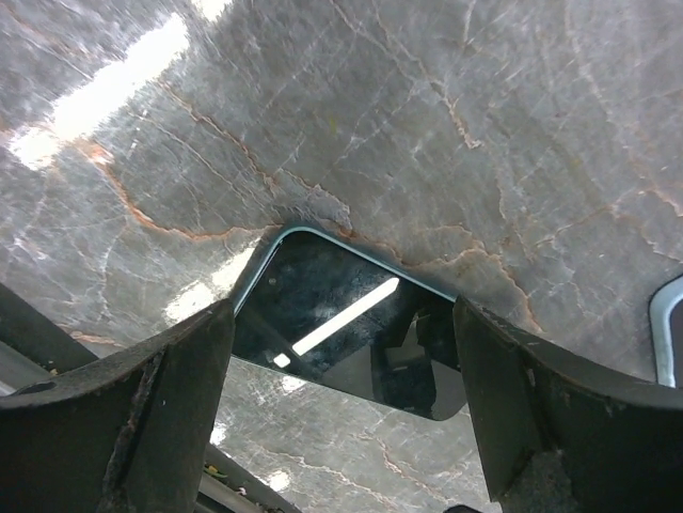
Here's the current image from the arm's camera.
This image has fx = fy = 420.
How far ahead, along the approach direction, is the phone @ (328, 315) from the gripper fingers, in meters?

0.020 meters

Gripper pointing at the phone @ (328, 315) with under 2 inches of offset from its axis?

Yes

